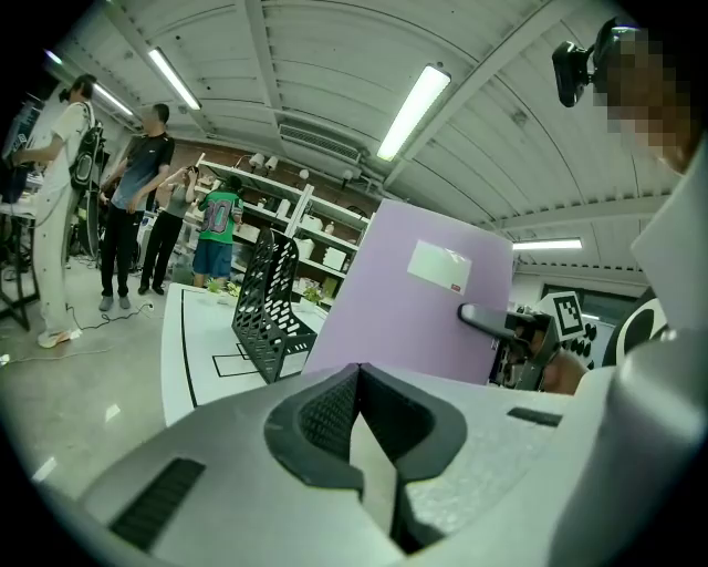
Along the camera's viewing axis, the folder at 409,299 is 0.222 metres out.
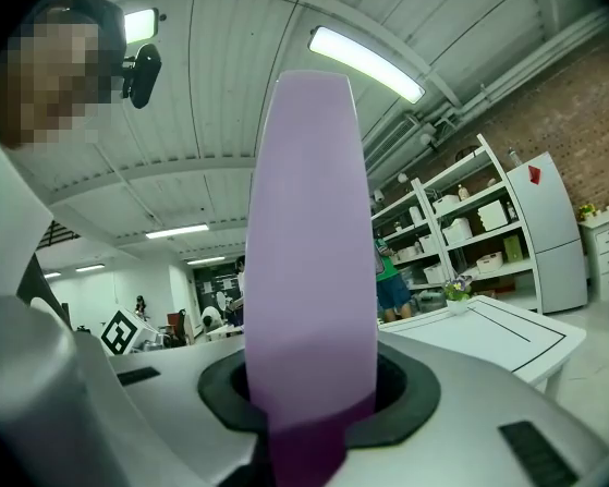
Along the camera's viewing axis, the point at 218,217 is 3.719 metres out.
